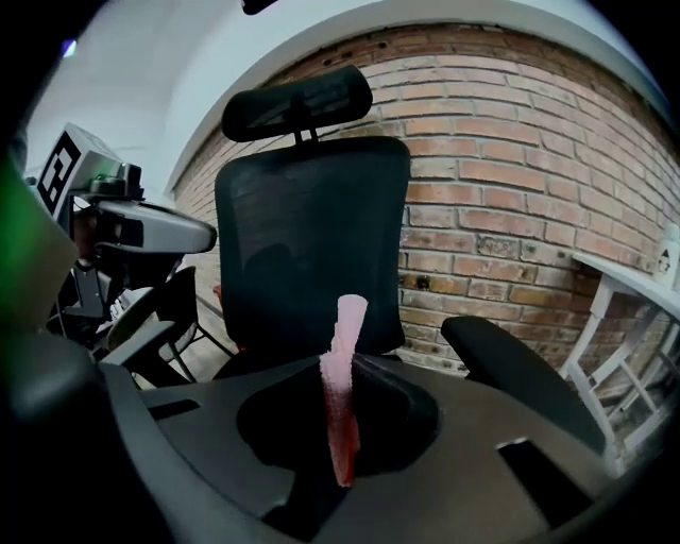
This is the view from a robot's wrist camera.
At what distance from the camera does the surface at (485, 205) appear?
Approximately 0.300 meters.
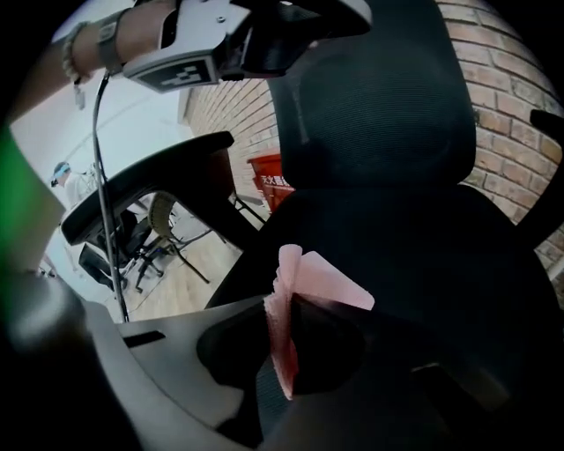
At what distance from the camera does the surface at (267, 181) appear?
Approximately 0.664 meters.
